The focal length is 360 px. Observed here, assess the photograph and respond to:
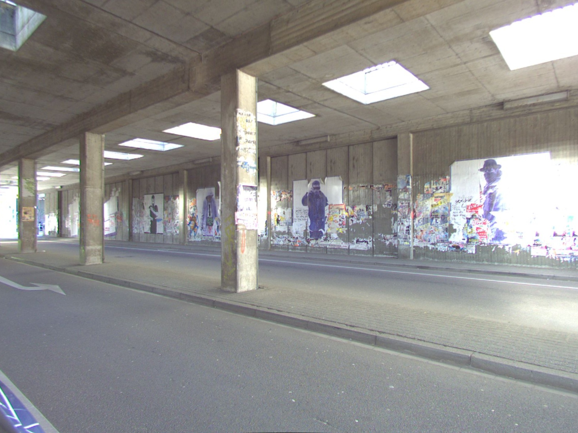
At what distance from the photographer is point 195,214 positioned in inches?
847

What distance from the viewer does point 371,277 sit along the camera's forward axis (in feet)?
30.7

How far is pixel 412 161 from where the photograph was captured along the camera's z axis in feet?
42.6

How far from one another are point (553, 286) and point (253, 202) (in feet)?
22.4

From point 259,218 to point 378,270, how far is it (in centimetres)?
529

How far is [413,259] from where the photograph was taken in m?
12.9

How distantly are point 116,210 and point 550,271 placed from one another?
91.6 ft

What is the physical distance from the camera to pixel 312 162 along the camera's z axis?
16000 millimetres

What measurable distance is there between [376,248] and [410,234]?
1615 mm

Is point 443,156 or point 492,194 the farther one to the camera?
point 443,156

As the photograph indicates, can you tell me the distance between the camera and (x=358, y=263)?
1299 cm

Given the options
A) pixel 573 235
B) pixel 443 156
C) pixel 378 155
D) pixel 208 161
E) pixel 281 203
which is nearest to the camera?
pixel 573 235

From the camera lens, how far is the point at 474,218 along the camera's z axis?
38.3ft

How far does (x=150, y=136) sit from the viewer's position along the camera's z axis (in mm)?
14436

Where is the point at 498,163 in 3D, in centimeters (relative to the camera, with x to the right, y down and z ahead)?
(654, -159, 1127)

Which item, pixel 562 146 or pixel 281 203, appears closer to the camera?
pixel 562 146

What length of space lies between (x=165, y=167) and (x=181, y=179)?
2.01m

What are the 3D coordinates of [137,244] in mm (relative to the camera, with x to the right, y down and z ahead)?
(-10438, 1878, 24716)

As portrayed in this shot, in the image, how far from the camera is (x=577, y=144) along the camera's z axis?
1003 centimetres

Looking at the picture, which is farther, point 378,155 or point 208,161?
point 208,161

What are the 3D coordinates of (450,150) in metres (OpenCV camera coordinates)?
(5.45, -2.18, 12.16)

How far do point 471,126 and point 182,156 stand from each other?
545 inches

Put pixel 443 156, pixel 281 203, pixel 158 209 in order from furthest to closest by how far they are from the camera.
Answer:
pixel 158 209 → pixel 281 203 → pixel 443 156
